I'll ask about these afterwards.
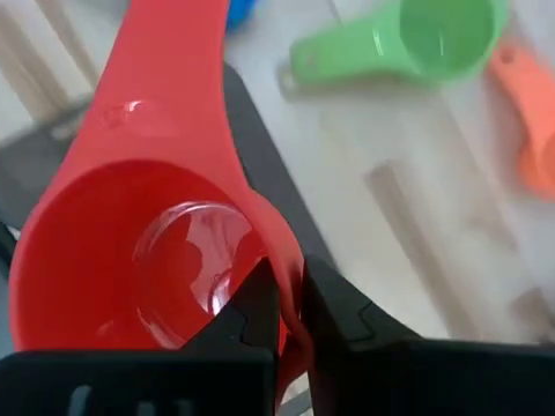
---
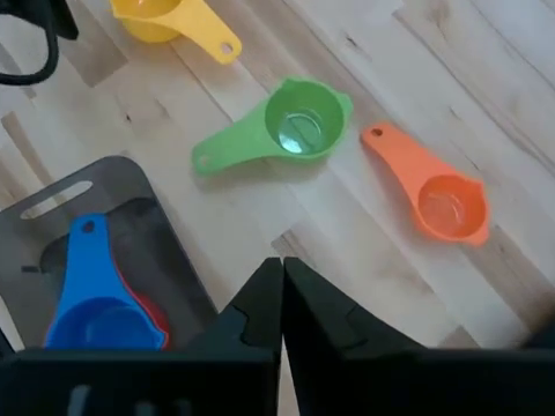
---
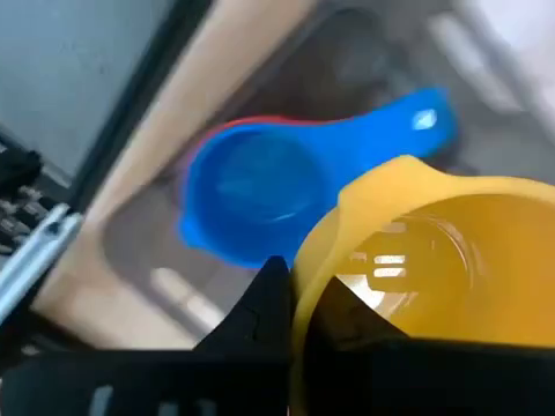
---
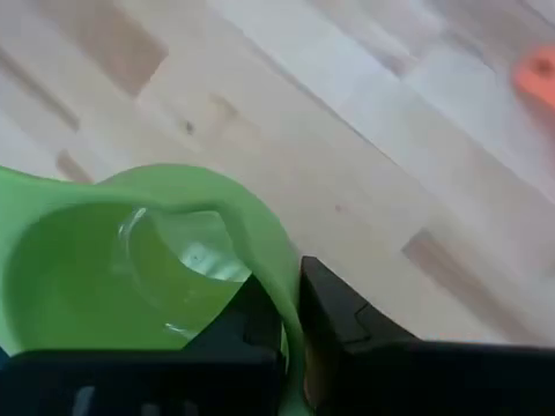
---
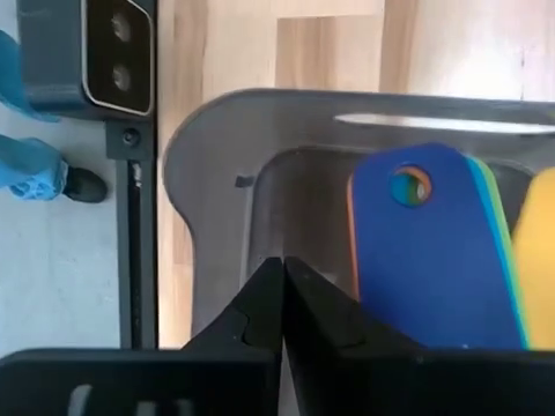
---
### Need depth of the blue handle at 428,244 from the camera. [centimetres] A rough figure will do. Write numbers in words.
Ten centimetres

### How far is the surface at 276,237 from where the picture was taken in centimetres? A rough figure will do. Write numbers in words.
Seventeen centimetres

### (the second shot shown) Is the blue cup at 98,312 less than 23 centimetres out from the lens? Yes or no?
No

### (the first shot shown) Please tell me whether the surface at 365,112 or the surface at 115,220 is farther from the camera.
The surface at 365,112

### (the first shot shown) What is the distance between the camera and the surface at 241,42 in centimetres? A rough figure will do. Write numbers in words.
Twenty-six centimetres

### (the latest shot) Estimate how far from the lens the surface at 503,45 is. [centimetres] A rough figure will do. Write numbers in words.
Fifteen centimetres

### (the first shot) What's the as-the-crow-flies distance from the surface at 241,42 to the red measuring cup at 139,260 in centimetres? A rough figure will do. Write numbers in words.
Nineteen centimetres

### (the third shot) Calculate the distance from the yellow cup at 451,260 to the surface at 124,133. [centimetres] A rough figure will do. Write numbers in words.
Twenty-one centimetres

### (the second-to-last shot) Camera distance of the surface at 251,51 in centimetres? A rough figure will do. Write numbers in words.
Twenty-seven centimetres

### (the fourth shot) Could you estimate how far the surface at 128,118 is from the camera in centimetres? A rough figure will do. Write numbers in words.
Twenty-nine centimetres

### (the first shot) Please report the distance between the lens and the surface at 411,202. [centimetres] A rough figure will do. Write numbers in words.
Twenty-nine centimetres

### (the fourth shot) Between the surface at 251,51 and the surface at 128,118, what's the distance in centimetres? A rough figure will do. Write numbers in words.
Eleven centimetres

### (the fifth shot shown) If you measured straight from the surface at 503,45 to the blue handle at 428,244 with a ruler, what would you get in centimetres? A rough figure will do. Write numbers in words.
Ten centimetres

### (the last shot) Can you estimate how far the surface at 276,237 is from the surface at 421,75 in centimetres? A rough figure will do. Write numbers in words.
Nine centimetres

